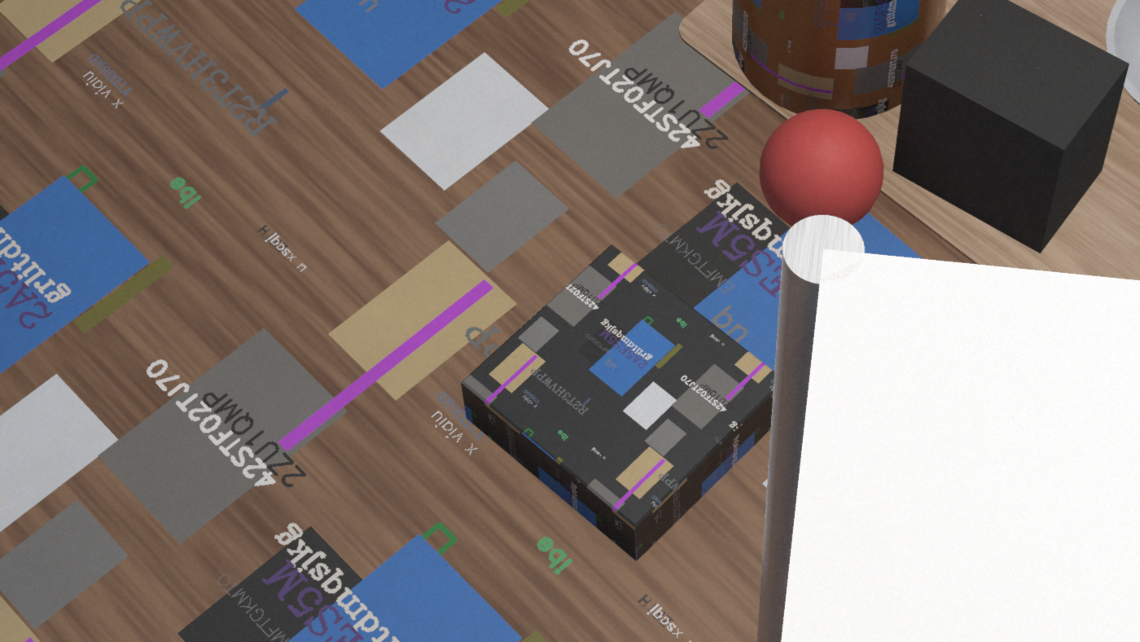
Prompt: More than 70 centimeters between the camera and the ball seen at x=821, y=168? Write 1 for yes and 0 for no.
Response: 1

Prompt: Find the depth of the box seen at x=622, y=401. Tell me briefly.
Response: About 86.8 centimeters.

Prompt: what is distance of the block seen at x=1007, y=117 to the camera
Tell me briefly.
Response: 87.3 centimeters, roughly.

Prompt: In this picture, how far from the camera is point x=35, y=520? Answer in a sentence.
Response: The depth is 88.4 centimeters.

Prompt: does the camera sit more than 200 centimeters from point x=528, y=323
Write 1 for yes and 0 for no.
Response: 0

